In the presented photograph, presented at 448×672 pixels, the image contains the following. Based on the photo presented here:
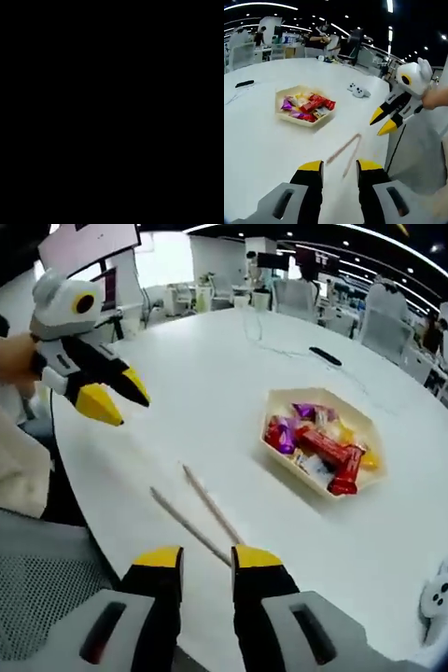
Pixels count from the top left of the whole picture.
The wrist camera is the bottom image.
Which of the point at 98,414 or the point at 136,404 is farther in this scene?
the point at 136,404

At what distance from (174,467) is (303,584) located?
208 mm

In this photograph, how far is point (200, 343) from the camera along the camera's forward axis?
1.736 ft

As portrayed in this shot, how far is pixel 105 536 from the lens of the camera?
0.597 ft

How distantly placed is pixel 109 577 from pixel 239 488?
19.2 centimetres

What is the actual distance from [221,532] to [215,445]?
0.395ft

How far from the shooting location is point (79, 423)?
308mm

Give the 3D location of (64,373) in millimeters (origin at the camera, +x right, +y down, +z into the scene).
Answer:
(-143, -71, 127)

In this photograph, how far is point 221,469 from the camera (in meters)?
0.248

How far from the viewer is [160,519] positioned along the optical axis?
0.203 meters

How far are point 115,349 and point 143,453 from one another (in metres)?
0.547

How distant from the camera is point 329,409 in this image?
0.994 ft

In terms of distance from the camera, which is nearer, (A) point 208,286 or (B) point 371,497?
(B) point 371,497

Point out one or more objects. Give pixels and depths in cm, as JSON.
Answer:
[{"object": "pale hexagonal tray", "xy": [289, 465], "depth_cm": 22.5}]

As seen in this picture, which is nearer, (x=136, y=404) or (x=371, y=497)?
(x=371, y=497)

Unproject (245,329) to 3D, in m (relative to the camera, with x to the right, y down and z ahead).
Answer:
(0.085, -0.438, 0.637)

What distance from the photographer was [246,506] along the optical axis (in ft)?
0.710

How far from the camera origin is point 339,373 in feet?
1.446
